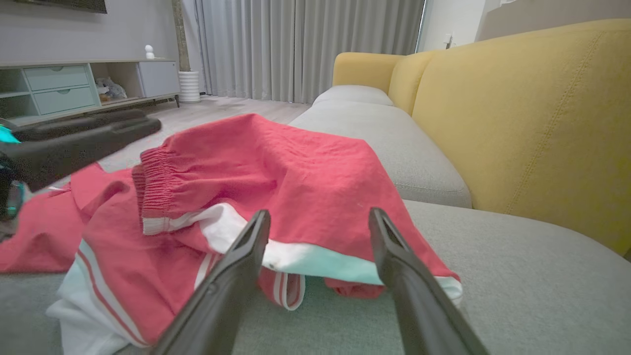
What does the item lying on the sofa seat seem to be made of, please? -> Soft woven fabric
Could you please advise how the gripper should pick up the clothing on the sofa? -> Pinch a raised fold of the fabric gently and lift slowly so it doesn't snag or stretch.
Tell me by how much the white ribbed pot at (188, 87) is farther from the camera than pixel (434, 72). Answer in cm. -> I'd say 181.1cm.
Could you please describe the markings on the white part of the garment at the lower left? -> It has thin red stripes running along it.
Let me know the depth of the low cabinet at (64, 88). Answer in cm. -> That's 160.6cm.
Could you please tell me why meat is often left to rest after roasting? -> Resting lets the juices settle back through the meat, so less is lost when it is carved.
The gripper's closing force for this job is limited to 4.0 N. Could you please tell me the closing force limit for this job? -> 4.0 N
